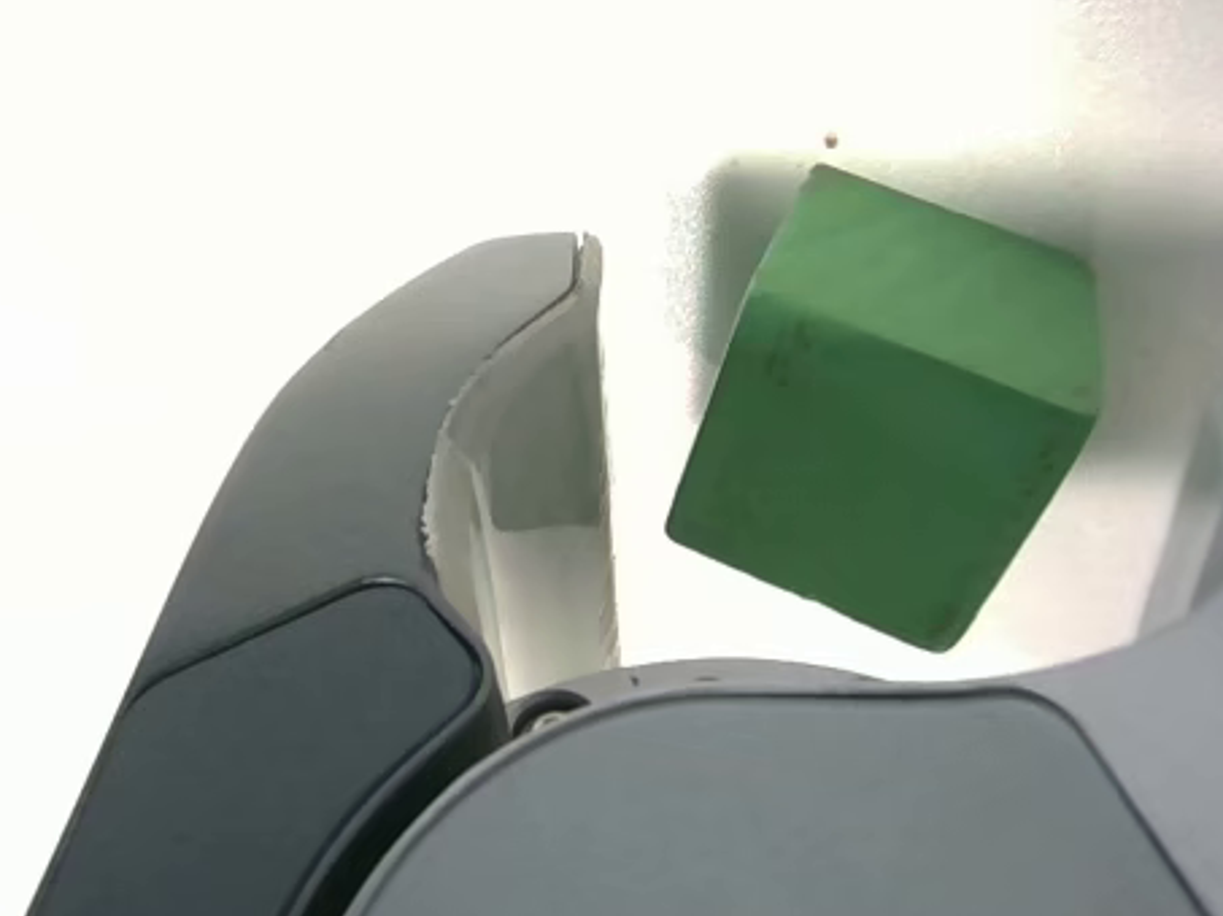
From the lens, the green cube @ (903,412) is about 11 cm away.
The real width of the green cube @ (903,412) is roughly 4 cm.
